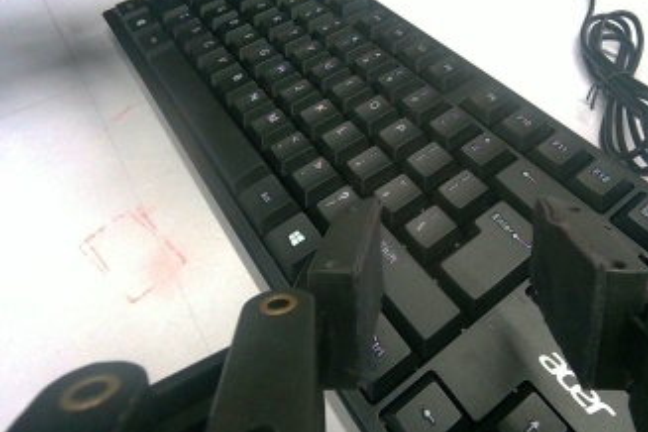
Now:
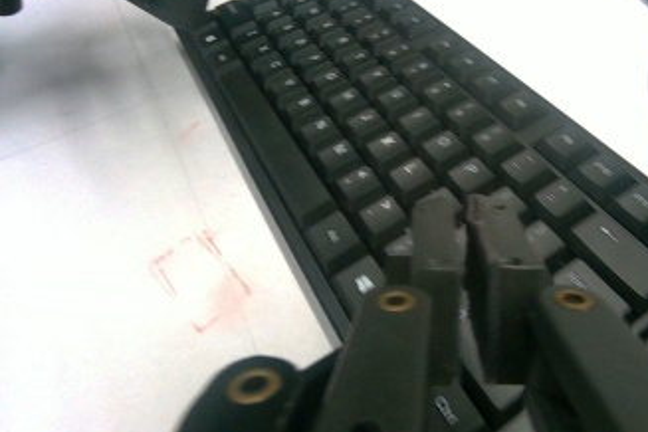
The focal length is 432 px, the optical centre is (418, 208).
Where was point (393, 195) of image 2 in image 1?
[325, 156]
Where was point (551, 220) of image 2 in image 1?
[476, 169]
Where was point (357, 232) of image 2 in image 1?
[290, 193]
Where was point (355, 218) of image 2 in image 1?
[288, 181]
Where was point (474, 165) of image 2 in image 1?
[403, 124]
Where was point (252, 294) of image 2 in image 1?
[188, 263]
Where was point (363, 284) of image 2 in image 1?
[296, 239]
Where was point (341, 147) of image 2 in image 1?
[274, 116]
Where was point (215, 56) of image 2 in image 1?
[145, 39]
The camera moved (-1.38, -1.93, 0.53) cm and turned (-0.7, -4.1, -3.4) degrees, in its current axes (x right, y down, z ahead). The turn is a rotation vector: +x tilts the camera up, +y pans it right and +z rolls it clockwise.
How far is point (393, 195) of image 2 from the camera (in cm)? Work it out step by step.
In image 1: (325, 156)
Lens distortion: small
Corrected for the turn = (325, 156) rotated by (0.7, 4.1, 3.4) degrees = (360, 147)
Shift in y = 147 - 195 = -48 px
Pixels from centre = 147 - 208 = -61 px
Depth = (focal length * move down - pixels from centre * move ahead) / shift = (432 * (-1.93) - (-61) * 0.53) / (-48) = (-833.76 - (-32.33)) / (-48) = -801.43 / (-48) = 16.7 cm
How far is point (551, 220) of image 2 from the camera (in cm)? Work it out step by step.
In image 1: (476, 169)
Lens distortion: small
Corrected for the turn = (476, 169) rotated by (0.7, 4.1, 3.4) degrees = (510, 168)
Shift in y = 168 - 220 = -52 px
Pixels from centre = 168 - 208 = -40 px
Depth = (focal length * move down - pixels from centre * move ahead) / shift = (432 * (-1.93) - (-40) * 0.53) / (-52) = (-833.76 - (-21.2)) / (-52) = -812.56 / (-52) = 15.6 cm
